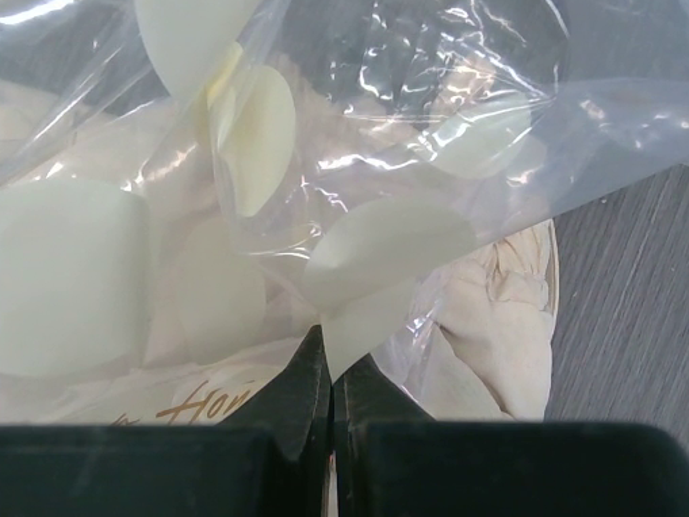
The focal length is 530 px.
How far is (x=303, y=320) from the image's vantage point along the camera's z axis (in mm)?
154

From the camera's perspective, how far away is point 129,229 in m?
0.160

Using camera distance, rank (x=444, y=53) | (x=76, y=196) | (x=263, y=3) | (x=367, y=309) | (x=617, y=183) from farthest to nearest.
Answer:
(x=617, y=183) > (x=444, y=53) > (x=263, y=3) > (x=76, y=196) > (x=367, y=309)

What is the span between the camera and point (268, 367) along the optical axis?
0.503 feet

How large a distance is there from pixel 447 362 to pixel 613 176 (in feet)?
0.426

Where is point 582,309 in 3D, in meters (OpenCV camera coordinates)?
(0.106, 0.023, 0.236)

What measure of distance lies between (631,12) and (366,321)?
0.207 metres

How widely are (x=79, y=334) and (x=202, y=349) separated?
3.6cm

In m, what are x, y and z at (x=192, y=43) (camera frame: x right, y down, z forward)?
(-0.049, -0.069, 0.173)

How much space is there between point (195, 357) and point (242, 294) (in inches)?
0.97

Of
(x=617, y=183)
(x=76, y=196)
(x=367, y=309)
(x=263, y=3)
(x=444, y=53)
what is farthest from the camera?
(x=617, y=183)

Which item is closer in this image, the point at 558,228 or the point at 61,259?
the point at 61,259

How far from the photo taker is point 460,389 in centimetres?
17.2

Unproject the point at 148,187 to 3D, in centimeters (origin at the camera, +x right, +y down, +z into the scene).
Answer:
(-6.0, -2.2, 16.3)

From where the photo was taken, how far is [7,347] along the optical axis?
0.498 feet

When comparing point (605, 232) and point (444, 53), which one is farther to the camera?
point (605, 232)

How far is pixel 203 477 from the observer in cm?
3.2

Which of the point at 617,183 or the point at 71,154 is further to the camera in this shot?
the point at 617,183

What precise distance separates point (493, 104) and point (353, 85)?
0.057m

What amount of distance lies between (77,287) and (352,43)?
0.131 meters

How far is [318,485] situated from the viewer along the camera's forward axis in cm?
7.6

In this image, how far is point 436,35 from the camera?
0.215 m

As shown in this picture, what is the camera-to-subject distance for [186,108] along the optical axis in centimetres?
16.9
